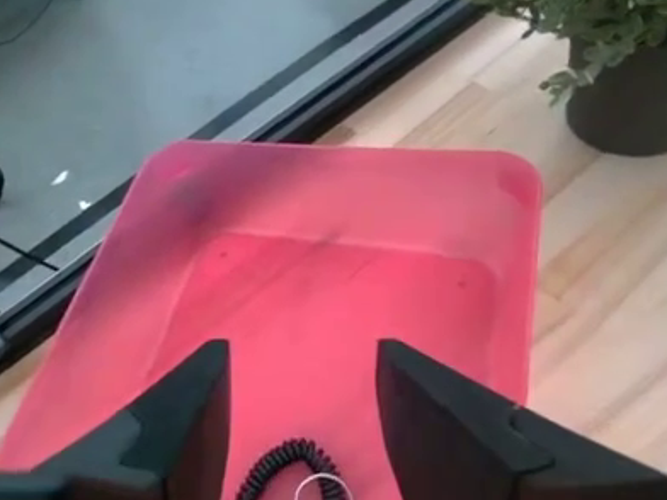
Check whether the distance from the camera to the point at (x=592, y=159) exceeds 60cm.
No.
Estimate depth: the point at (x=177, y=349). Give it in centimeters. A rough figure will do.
Estimated at 29cm.
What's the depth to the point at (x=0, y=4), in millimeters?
Depth: 2318mm.
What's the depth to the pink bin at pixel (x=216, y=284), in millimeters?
I'd say 307mm.
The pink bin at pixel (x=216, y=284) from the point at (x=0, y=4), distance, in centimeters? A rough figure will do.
About 271cm.
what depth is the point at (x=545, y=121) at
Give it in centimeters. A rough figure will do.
Roughly 34cm.
